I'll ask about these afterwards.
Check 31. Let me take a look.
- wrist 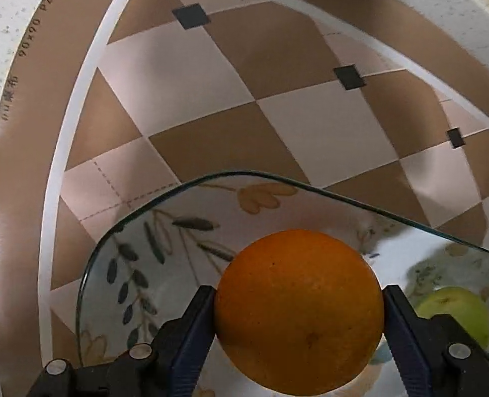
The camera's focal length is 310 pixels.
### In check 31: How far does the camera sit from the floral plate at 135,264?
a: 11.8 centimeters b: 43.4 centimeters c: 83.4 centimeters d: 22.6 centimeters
a

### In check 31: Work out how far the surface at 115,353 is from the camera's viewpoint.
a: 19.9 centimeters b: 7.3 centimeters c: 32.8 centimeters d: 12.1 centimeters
d

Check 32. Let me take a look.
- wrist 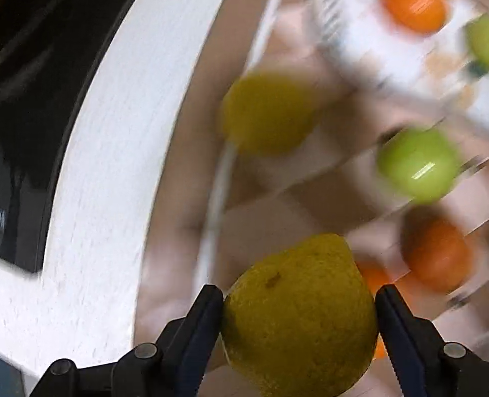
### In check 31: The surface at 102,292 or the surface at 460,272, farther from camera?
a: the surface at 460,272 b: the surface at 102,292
a

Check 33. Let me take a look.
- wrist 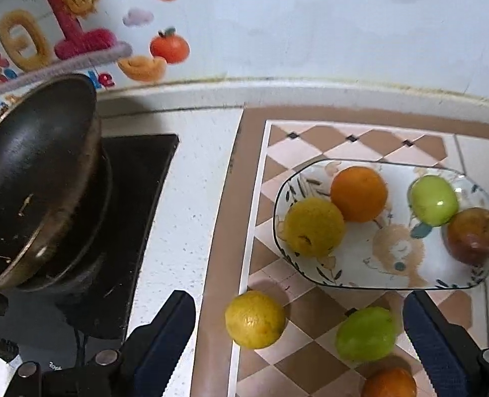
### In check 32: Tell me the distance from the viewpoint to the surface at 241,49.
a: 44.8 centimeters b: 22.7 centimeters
b

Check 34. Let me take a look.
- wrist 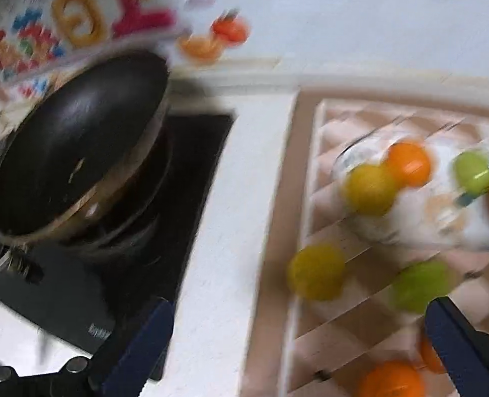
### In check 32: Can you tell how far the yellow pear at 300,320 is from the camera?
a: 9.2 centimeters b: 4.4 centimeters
a

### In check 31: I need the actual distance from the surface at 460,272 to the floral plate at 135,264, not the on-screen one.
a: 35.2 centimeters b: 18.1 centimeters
b

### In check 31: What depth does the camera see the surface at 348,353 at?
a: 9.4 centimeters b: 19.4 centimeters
a

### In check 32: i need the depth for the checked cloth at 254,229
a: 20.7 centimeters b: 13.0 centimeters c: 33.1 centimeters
a

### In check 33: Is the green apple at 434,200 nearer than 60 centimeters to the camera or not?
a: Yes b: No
a

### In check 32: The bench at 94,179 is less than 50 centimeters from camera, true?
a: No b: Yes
b

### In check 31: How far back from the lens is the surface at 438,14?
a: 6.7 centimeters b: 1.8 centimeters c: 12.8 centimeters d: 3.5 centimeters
c

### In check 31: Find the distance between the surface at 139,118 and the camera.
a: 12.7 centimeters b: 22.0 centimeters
a

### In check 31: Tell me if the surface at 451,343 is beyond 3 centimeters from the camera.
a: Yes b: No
a

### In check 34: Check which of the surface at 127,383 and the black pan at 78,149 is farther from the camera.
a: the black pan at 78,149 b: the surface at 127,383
a

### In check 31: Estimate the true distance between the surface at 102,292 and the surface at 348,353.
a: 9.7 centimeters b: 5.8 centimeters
a

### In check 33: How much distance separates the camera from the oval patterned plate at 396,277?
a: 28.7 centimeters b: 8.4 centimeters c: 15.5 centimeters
a

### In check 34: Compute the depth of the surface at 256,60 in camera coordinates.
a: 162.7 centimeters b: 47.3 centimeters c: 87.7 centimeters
b

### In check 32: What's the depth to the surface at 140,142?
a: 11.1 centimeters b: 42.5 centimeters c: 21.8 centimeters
c

